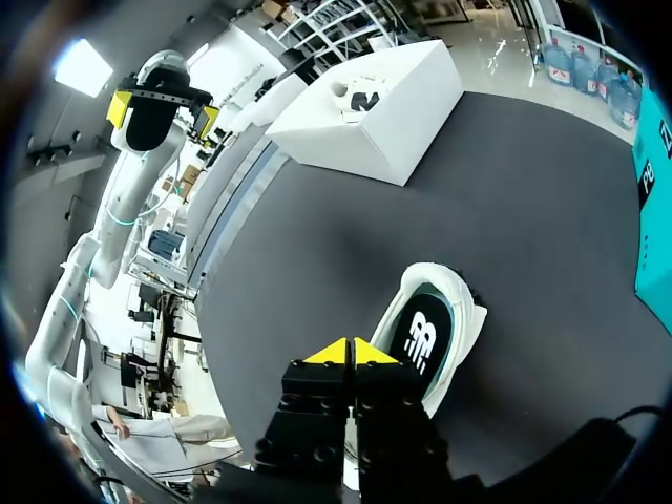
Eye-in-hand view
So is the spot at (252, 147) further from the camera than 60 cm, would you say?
yes
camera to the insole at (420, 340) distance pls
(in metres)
0.187
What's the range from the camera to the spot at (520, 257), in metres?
0.207
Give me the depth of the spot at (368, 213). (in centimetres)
36.6
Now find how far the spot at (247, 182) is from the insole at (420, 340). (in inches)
40.7
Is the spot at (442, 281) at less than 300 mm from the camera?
yes
